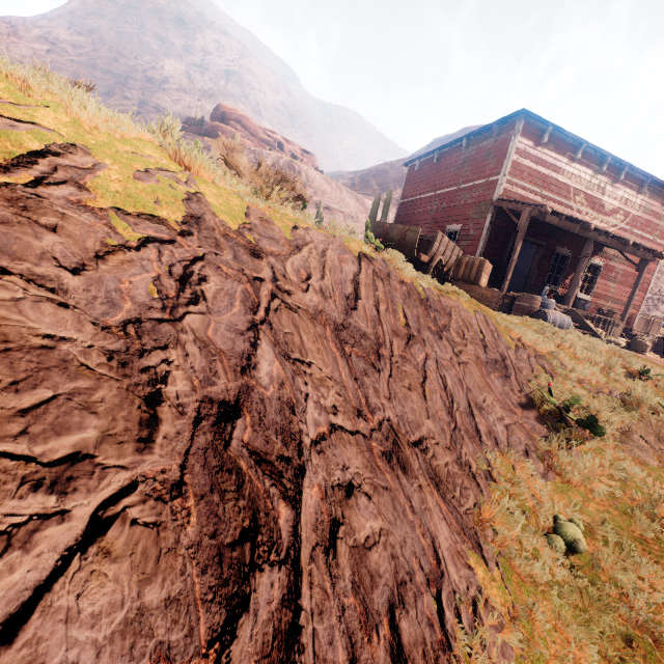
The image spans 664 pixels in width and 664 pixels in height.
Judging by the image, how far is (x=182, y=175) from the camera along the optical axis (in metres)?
3.11

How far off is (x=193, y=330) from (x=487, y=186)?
1419 cm

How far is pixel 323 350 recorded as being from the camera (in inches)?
108

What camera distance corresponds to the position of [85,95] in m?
2.85

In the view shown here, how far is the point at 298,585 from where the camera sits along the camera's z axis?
135cm

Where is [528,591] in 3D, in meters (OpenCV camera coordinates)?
(1.49, 1.97, 2.52)

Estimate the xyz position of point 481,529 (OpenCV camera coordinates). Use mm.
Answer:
(1292, 1703, 2861)

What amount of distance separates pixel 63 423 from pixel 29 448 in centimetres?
10

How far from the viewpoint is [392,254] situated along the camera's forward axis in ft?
16.5

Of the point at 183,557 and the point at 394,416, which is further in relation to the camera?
the point at 394,416

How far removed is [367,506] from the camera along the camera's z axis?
2162mm

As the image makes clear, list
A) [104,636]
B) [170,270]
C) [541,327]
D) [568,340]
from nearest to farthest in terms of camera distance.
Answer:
1. [104,636]
2. [170,270]
3. [568,340]
4. [541,327]

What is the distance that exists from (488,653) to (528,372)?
440 cm

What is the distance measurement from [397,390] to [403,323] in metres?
1.09

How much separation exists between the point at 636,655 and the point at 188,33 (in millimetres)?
110946

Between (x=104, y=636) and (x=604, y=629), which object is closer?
(x=104, y=636)

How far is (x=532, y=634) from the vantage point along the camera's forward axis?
2246 mm

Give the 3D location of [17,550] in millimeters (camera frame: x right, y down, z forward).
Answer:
(-747, 518, 787)

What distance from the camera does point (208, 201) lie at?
2951 millimetres

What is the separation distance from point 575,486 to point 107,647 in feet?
15.5

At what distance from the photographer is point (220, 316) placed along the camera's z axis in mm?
1867

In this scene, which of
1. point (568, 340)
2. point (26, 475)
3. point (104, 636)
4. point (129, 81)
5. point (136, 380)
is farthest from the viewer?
point (129, 81)

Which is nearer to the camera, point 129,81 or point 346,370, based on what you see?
point 346,370
